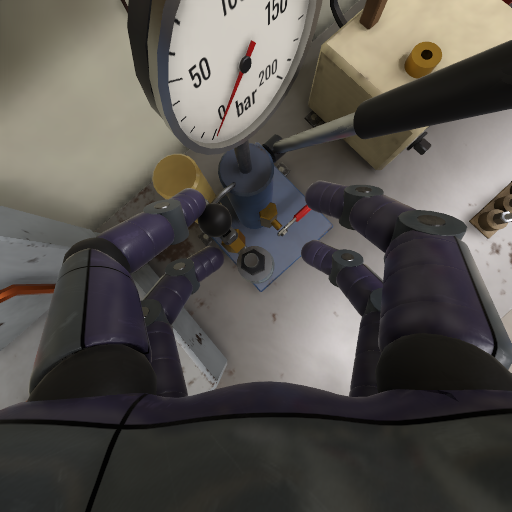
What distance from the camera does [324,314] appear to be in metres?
0.43

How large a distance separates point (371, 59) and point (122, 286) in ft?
1.57

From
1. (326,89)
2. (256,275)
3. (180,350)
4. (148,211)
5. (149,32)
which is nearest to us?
(149,32)

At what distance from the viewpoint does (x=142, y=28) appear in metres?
0.08

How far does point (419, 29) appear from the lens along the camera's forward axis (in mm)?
339

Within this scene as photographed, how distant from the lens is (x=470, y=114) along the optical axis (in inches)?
4.37

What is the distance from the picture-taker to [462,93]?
10.6cm

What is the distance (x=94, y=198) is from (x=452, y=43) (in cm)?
67.5

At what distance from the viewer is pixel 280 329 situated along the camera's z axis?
43.0 cm

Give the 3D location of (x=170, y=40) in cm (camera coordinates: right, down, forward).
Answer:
(-3.3, -8.3, 8.1)

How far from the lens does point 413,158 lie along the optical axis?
45.1 cm

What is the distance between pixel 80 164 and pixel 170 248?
0.20 m

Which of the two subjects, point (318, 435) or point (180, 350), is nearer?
point (318, 435)

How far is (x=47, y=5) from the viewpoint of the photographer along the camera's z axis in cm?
21.1

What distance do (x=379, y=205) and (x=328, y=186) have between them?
0.117 feet

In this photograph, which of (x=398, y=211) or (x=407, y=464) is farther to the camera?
(x=398, y=211)

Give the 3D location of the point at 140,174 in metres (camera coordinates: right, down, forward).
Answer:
(-0.249, -0.176, 0.456)

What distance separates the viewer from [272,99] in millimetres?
161

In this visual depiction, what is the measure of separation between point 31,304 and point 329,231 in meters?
0.52

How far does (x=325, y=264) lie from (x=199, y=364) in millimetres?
291

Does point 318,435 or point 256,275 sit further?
point 256,275

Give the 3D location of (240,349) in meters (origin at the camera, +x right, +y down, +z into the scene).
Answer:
(-0.032, 0.190, 0.430)

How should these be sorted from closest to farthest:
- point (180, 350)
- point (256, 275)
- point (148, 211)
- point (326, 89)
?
point (148, 211) → point (256, 275) → point (180, 350) → point (326, 89)
